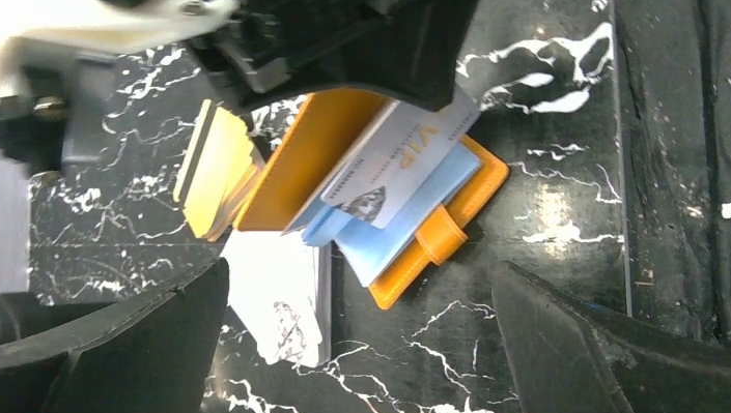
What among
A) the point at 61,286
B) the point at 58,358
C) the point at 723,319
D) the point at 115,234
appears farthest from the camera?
the point at 61,286

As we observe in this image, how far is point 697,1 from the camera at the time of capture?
195 millimetres

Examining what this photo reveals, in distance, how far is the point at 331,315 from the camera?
29.6 cm

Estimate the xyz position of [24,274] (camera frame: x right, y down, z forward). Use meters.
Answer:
(-0.461, 0.092, 0.597)

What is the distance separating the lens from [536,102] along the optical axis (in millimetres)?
228

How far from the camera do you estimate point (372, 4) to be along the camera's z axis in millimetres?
127

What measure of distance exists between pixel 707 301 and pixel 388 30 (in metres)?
0.175

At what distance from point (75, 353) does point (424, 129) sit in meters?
0.184

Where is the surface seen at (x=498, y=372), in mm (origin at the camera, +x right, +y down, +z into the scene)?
(69, 87, 231)

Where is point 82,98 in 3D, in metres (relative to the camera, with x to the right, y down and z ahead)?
(-0.072, -0.027, 0.113)

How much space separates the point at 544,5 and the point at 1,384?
253mm

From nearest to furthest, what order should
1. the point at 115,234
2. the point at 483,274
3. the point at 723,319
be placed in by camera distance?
the point at 723,319, the point at 483,274, the point at 115,234

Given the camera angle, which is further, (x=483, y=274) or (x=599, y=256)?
(x=483, y=274)

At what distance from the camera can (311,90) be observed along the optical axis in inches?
5.75

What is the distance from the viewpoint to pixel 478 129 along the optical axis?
0.244 meters

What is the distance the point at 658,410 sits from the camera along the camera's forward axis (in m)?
0.065

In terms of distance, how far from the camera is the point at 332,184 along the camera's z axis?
0.218 m

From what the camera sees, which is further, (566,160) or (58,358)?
(566,160)

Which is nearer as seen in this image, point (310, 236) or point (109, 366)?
point (109, 366)

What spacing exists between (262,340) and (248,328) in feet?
0.050

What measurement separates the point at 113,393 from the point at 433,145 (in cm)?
18.8

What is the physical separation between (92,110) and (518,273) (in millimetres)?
124

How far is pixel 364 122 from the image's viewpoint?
22.5 cm
